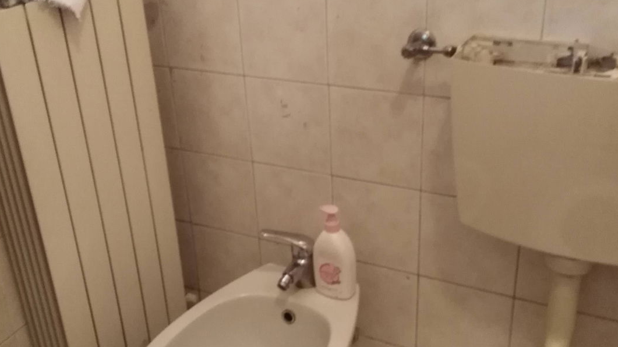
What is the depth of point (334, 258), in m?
1.389
